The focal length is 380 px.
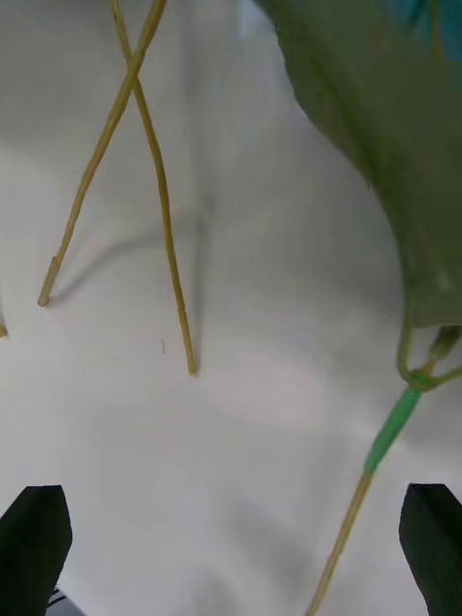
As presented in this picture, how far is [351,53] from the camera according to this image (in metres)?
0.10

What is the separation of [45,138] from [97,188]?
0.04 metres

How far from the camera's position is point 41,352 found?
7.91 inches

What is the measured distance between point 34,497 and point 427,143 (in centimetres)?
12.9

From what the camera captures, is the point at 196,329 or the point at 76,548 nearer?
the point at 196,329

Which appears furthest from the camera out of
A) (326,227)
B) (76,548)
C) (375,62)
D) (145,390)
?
(76,548)

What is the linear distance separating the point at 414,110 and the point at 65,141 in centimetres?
13.5

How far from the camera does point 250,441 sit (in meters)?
0.15

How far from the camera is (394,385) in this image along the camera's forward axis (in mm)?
119

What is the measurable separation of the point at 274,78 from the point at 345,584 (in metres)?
0.18

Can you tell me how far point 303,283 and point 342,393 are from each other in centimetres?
3.9

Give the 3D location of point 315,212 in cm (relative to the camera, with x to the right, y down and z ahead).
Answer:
(2.8, -3.0, 11.8)

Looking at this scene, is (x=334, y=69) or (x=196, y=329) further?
(x=196, y=329)

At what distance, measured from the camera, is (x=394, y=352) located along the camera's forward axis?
11.6cm

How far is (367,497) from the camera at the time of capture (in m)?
0.13

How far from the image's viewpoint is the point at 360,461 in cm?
13.0

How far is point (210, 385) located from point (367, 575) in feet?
0.30

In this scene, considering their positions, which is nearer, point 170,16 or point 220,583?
point 170,16

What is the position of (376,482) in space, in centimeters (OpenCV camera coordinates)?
(5.2, 5.9, 12.8)

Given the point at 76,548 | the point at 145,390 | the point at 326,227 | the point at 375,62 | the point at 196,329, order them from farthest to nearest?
the point at 76,548 → the point at 145,390 → the point at 196,329 → the point at 326,227 → the point at 375,62

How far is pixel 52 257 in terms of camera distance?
0.18m

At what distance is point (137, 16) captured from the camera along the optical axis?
0.13m

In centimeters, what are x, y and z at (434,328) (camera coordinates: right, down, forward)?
(6.1, 0.6, 11.0)
